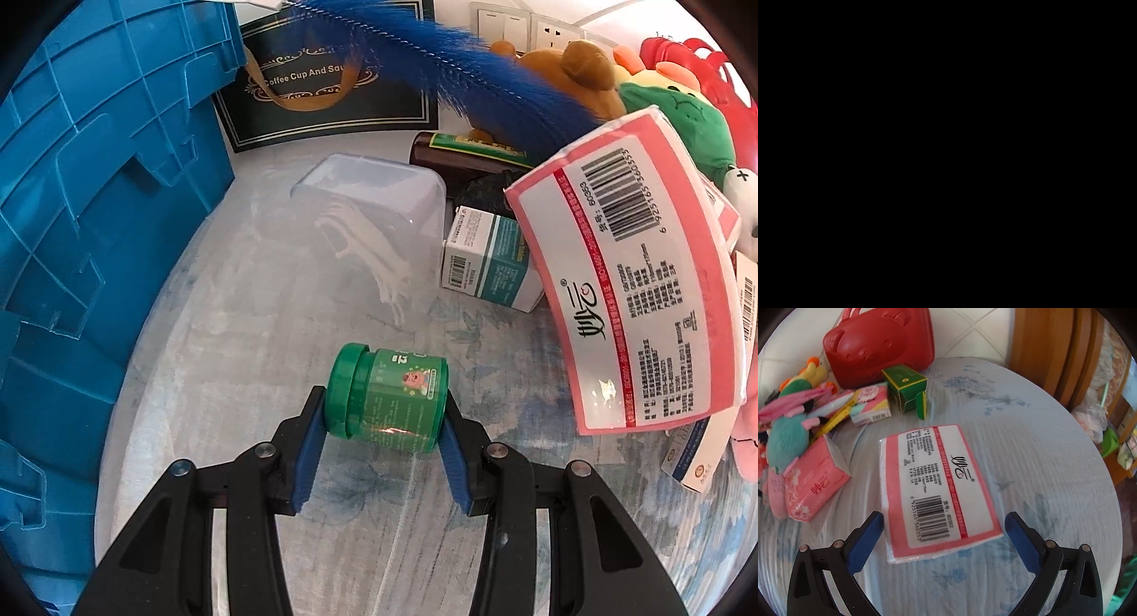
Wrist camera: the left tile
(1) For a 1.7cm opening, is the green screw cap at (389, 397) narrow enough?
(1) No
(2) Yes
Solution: 1
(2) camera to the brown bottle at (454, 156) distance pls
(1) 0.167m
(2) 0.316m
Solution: 1
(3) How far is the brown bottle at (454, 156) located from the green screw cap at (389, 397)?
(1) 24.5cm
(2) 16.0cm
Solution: 2
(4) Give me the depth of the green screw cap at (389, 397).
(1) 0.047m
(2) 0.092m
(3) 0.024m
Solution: 2
